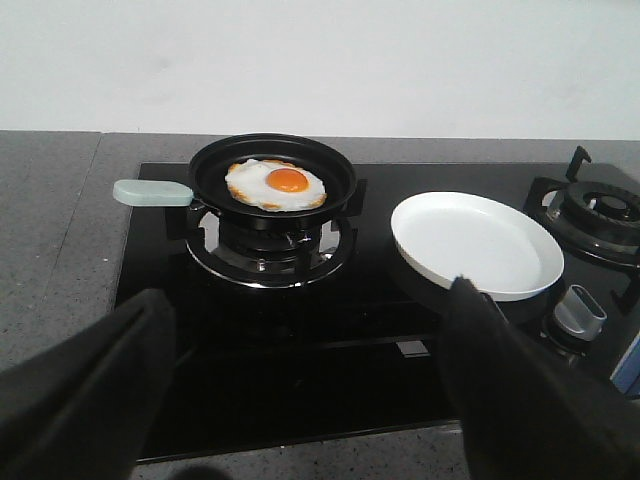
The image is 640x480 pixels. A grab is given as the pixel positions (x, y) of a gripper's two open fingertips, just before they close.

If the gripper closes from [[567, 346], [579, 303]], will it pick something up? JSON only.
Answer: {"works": true}

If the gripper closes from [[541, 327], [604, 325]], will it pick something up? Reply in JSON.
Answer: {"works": true}

